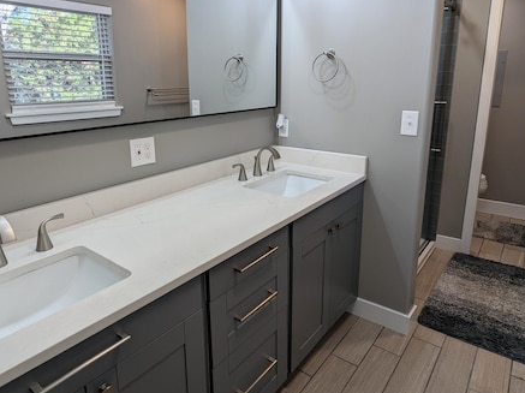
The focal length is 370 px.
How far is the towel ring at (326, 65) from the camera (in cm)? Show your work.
Endpoints: (326, 49), (326, 84)
Real span ≈ 19.9 cm
Span in the image = 84 - 49 = 35 px
Distance = focal length * real span / span in the image = 370 * 19.9 / 35 = 210.4 cm
